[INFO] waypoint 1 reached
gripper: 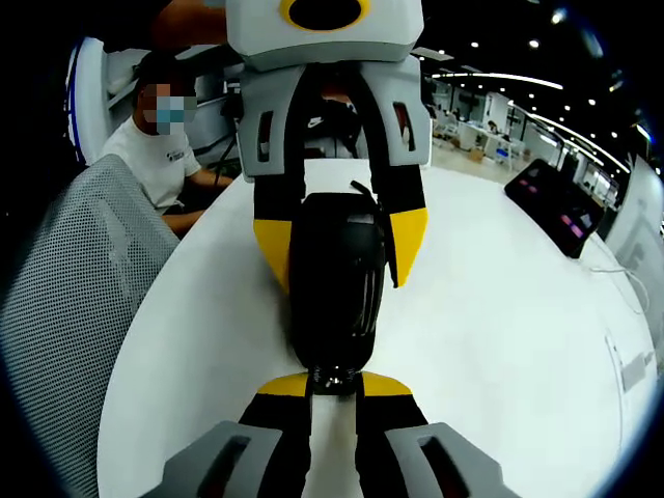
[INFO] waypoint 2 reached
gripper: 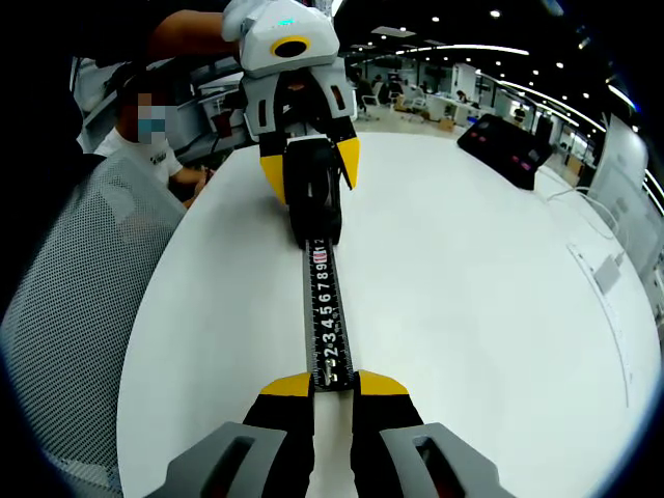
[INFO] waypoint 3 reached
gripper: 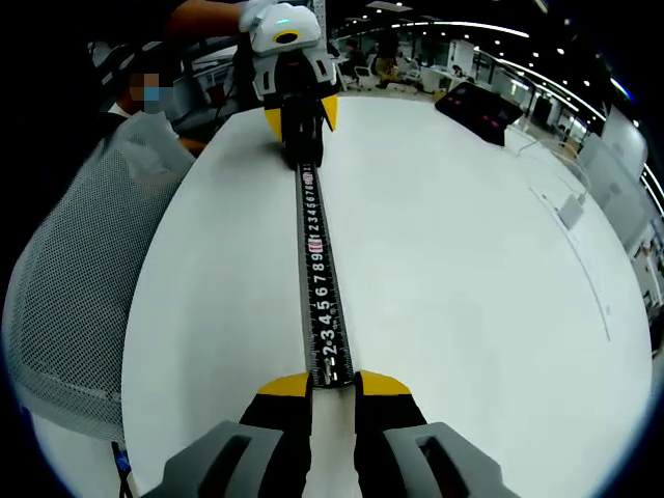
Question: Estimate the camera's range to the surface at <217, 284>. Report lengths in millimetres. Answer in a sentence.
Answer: The surface at <217, 284> sits 166 mm from the camera.

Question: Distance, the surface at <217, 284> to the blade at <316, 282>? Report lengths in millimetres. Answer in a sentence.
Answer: The actual distance between the surface at <217, 284> and the blade at <316, 282> is close to 87 mm.

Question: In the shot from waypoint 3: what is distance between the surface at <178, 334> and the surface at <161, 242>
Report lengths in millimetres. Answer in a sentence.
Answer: The surface at <161, 242> lies at a distance from the surface at <178, 334> of about 124 mm.

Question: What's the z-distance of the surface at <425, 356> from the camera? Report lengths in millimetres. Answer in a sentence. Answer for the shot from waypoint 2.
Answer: The distance from the camera to the surface at <425, 356> is 131 mm.

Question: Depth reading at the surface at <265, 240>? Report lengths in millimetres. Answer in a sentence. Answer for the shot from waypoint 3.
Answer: The surface at <265, 240> appears at a camera distance of 190 mm.

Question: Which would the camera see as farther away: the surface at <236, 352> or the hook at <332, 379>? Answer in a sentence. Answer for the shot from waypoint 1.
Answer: Of the surface at <236, 352> and the hook at <332, 379>, the camera is farther from the surface at <236, 352>.

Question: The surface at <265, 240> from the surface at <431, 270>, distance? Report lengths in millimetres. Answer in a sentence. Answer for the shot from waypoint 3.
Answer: The segment joining the surface at <265, 240> and the surface at <431, 270> has a length of 144 mm.

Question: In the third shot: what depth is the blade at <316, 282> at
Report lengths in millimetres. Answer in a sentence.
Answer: The depth at the blade at <316, 282> is 152 mm.

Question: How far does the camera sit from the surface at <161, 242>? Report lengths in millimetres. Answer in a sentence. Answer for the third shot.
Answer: The camera sees the surface at <161, 242> at a depth of 197 mm.

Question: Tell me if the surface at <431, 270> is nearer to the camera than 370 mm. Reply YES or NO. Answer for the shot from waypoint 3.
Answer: YES

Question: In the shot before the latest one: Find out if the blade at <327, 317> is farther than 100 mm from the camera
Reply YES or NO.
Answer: YES

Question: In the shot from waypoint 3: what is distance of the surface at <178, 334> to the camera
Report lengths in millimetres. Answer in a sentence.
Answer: The surface at <178, 334> appears at a camera distance of 140 mm.

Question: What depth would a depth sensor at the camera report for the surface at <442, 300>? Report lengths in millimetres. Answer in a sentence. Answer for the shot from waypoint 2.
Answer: From where the picture was taken, the surface at <442, 300> is about 159 mm away.

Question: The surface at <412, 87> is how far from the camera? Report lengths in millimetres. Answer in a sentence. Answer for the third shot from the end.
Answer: Relative to the camera, the surface at <412, 87> sits at a depth of 77 mm.

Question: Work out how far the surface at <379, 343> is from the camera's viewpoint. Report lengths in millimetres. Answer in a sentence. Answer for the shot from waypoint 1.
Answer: The distance from the camera to the surface at <379, 343> comes out to 148 mm.

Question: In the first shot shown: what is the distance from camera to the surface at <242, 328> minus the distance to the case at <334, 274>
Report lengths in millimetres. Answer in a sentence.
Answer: Relative to the case at <334, 274>, the surface at <242, 328> is further back by 55 mm.

